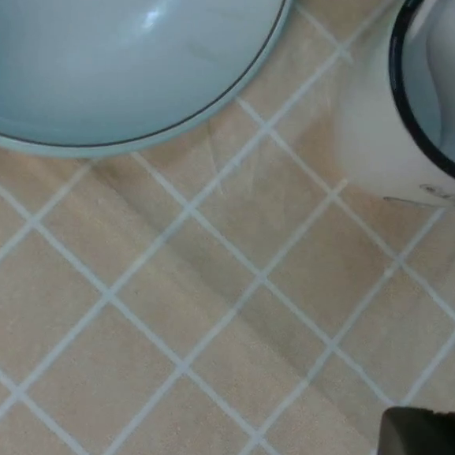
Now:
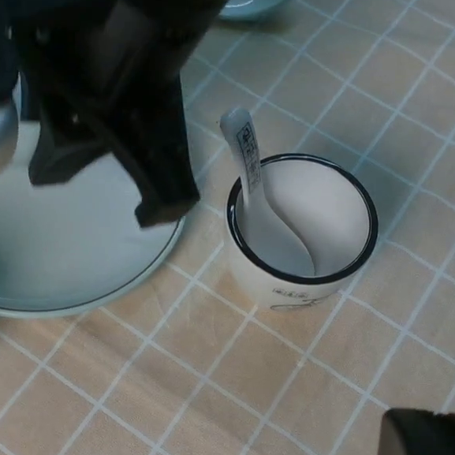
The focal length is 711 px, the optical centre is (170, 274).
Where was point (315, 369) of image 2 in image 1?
[407, 282]
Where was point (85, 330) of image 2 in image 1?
[103, 178]
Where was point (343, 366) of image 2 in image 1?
[441, 283]
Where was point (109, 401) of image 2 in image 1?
[124, 292]
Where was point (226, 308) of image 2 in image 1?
[303, 177]
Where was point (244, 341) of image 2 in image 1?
[321, 229]
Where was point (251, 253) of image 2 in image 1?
[414, 126]
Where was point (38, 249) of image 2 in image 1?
[41, 35]
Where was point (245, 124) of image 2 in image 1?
out of view
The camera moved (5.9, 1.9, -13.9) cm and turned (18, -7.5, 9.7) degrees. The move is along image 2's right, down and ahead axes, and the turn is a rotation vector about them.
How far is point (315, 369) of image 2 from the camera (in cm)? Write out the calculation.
Same point in image 1: (407, 282)
Lens distortion: small
Corrected for the turn = (407, 282) rotated by (-18, 7.5, -9.7) degrees = (548, 466)
Parallax in x = 548 - 315 = 233 px
Pixels from centre = 548 - 170 = 378 px
Depth = (focal length × move right - pixels from centre × move ahead) / parallax = (711 × 5.9 - 378 × (-13.9)) / 233 = (4194.9 - (-5254.2)) / 233 = 9449.1 / 233 = 40.6 cm
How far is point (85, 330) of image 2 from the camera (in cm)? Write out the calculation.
Same point in image 1: (103, 178)
Lens distortion: small
Corrected for the turn = (103, 178) rotated by (-18, 7.5, -9.7) degrees = (200, 407)
Parallax in x = 200 - 85 = 115 px
Pixels from centre = 200 - 170 = 30 px
Depth = (focal length × move right - pixels from centre × move ahead) / parallax = (711 × 5.9 - 30 × (-13.9)) / 115 = (4194.9 - (-417)) / 115 = 4611.9 / 115 = 40.1 cm
